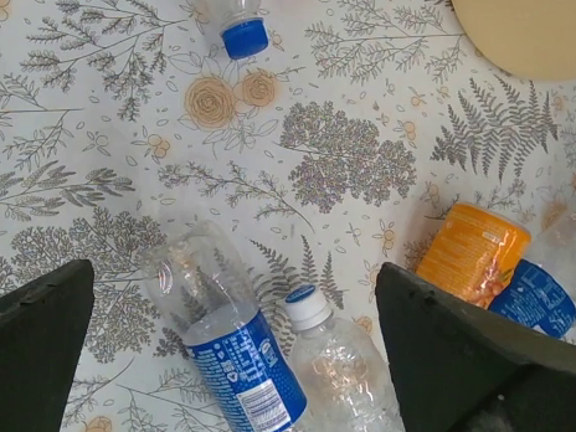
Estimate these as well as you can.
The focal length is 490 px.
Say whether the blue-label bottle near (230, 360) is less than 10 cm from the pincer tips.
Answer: no
